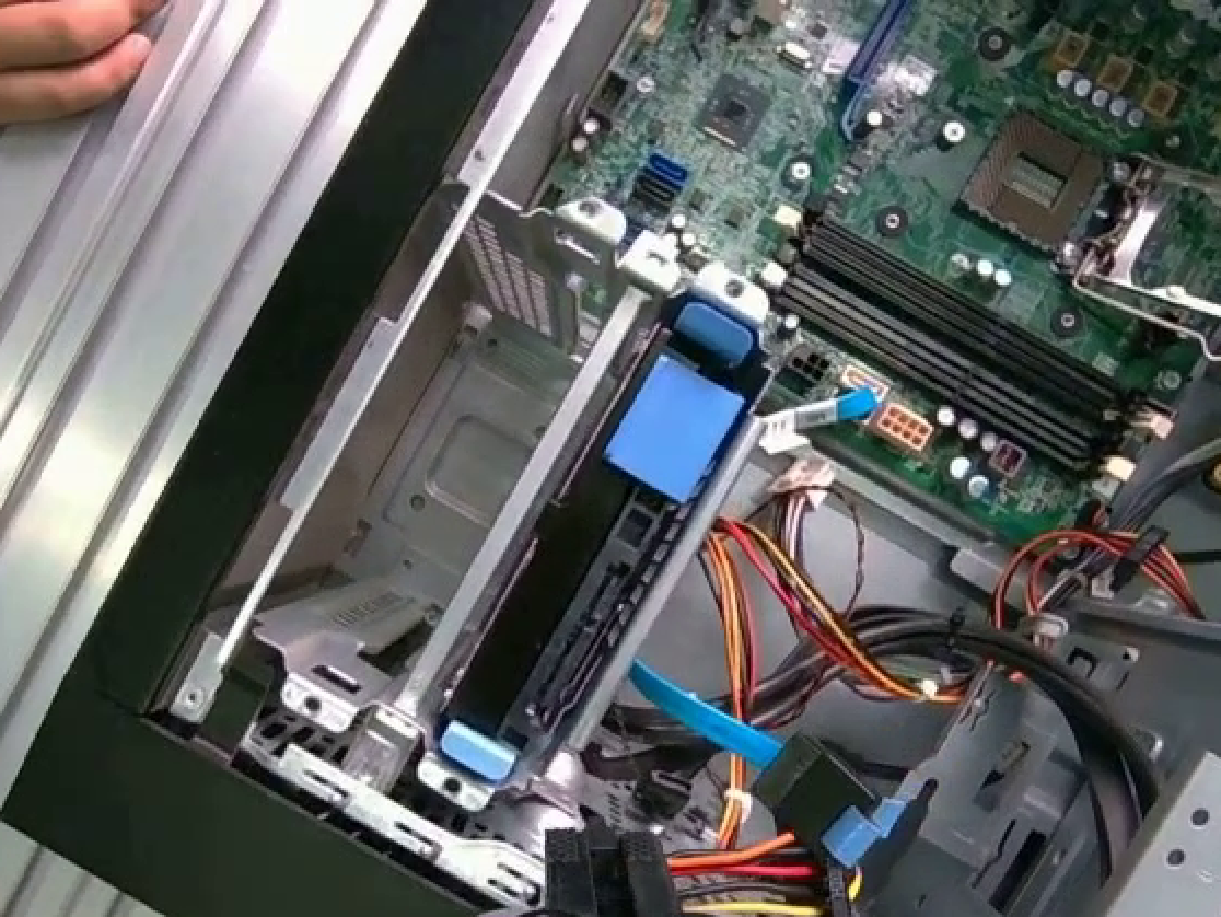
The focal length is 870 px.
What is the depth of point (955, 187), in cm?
31.9
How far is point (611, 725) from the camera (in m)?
0.29
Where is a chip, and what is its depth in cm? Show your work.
Position in the image: (1033, 184)
Endpoints: (985, 153), (1081, 210)
Span in pixels = sqrt((1081 - 985)^2 + (210 - 153)^2) = 112 px
Physical span ≈ 4.1 cm
Depth = focal length * physical span / span in pixels = 870 * 4.1 / 112 = 31.8 cm
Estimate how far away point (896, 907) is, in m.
0.32
